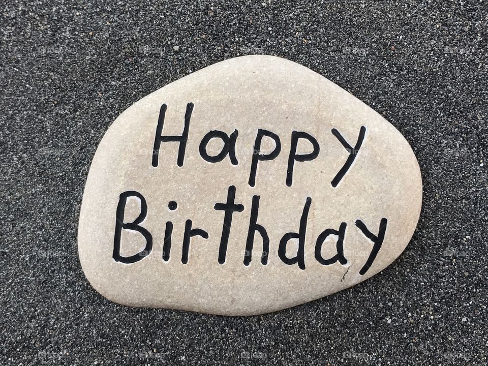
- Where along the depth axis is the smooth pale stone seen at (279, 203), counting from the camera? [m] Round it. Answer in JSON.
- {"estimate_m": 0.20}
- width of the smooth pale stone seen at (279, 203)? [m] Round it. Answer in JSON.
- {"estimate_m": 0.12}
